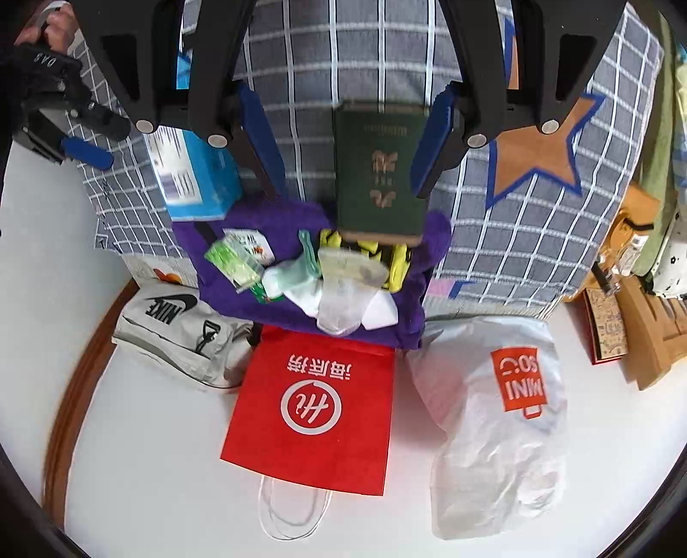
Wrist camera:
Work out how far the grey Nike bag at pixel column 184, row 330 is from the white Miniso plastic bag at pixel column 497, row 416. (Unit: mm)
489

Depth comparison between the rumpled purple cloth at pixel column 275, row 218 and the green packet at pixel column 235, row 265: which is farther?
green packet

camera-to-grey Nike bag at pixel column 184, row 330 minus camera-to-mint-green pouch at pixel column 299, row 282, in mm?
100

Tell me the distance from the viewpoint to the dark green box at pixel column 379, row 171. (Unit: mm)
193

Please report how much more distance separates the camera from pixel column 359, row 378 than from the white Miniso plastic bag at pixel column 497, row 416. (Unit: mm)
138

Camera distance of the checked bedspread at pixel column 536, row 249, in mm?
275

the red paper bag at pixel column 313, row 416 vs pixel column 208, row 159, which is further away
red paper bag at pixel column 313, row 416

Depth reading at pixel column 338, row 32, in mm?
167

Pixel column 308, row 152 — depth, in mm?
253

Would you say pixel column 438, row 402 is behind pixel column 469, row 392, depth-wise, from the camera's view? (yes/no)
yes

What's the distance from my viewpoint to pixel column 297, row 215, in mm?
271

